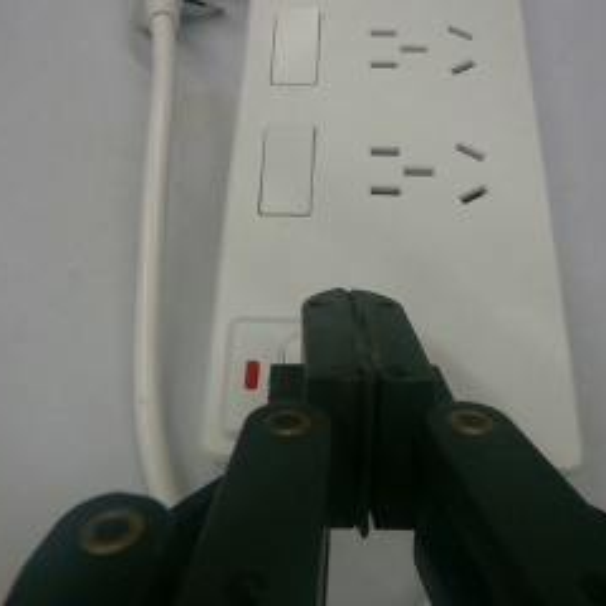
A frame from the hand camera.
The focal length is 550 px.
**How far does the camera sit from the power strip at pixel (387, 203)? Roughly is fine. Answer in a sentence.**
The depth is 15 cm.

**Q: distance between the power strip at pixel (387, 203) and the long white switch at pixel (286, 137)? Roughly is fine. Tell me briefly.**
Around 3 cm.

